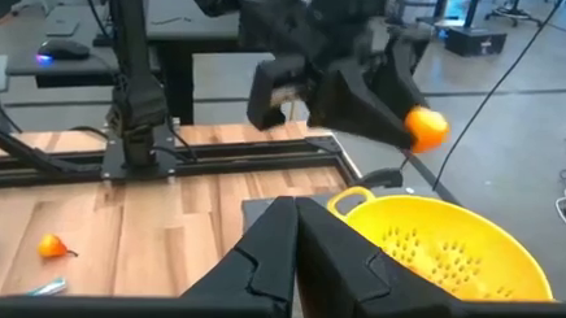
Depth reading at the spot at (51,231)? (Unit: metres) Round it. Answer: About 0.6 m.
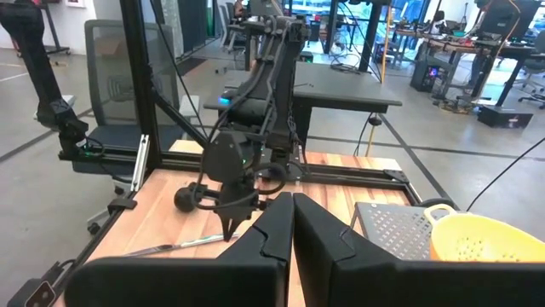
Depth reading at the spot at (526,58)? (Unit: metres) Round it. Answer: About 3.7 m.
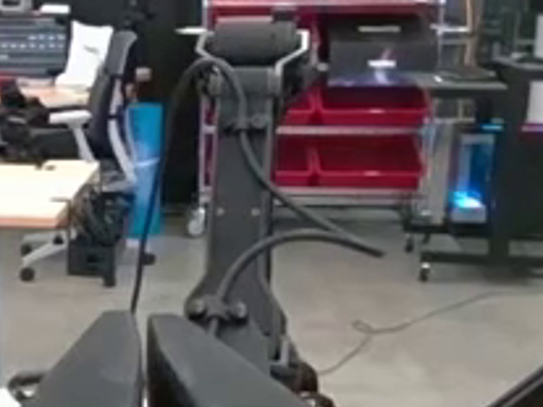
Depth reading at the spot at (153,298)? (Unit: metres) Round it. Answer: About 3.7 m.
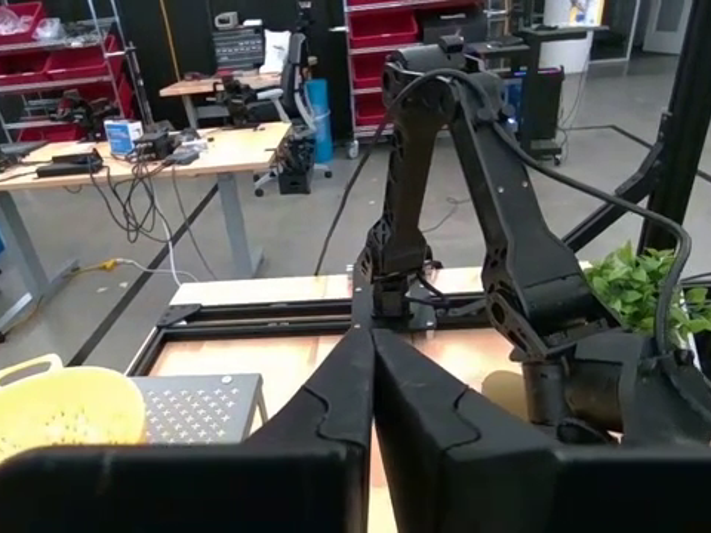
Depth reading at the spot at (464,154)? (Unit: metres) Round it. Answer: About 0.4 m.
